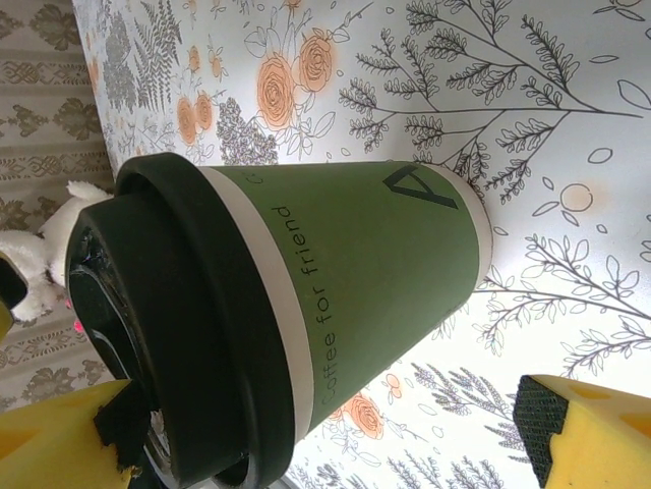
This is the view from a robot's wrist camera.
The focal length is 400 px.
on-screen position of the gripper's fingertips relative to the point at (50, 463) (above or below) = Above.
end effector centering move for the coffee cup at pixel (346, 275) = Right by 0.3 centimeters, up by 2.6 centimeters.
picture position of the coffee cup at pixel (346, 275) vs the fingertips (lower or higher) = Higher.
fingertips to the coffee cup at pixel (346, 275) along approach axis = 1.1 centimeters.
